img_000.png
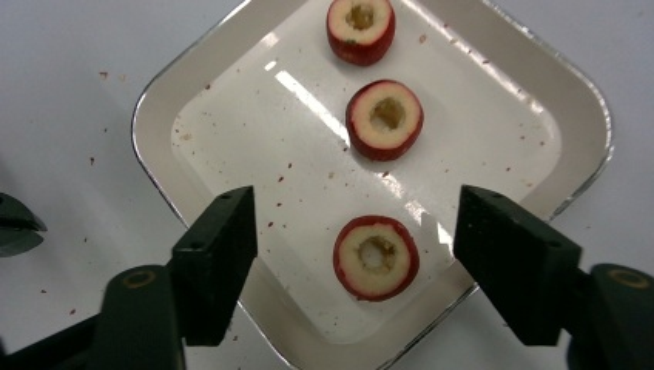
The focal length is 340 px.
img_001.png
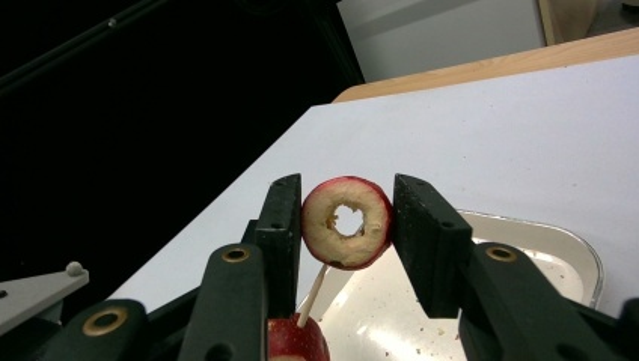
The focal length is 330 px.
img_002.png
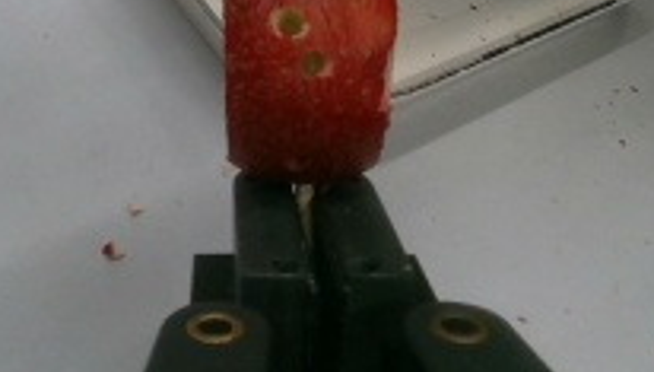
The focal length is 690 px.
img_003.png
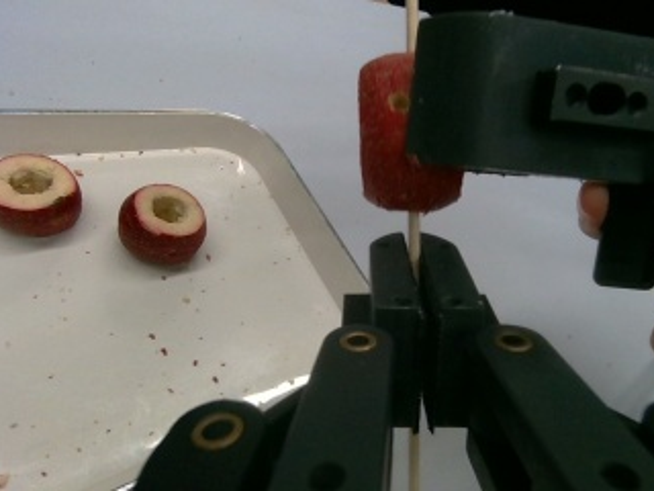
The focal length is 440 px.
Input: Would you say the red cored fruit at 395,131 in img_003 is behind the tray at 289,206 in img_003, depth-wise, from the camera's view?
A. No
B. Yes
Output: A. No
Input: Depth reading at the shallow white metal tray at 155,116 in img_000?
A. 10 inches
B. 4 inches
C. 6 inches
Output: C. 6 inches
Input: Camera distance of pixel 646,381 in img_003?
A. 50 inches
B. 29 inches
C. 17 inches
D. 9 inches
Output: D. 9 inches
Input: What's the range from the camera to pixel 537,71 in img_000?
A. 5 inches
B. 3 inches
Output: A. 5 inches
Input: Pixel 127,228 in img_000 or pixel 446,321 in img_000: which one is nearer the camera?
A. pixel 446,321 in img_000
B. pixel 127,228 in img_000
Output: A. pixel 446,321 in img_000
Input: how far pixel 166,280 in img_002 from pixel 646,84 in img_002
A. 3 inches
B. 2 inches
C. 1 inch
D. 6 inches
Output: D. 6 inches
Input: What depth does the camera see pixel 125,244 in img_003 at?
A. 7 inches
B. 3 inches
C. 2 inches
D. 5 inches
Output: A. 7 inches
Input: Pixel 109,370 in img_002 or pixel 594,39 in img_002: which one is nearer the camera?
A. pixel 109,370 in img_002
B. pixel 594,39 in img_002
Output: A. pixel 109,370 in img_002
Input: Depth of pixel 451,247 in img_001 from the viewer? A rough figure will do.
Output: 3 inches.
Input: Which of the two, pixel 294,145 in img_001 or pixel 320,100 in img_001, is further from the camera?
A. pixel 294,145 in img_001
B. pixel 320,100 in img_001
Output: B. pixel 320,100 in img_001
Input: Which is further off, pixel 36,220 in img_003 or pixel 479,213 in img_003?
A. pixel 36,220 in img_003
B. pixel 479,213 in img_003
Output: B. pixel 479,213 in img_003
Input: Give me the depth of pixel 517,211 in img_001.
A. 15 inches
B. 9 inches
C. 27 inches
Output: B. 9 inches
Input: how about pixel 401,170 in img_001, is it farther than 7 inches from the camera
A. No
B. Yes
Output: B. Yes
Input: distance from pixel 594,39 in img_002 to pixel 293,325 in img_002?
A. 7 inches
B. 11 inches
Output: A. 7 inches
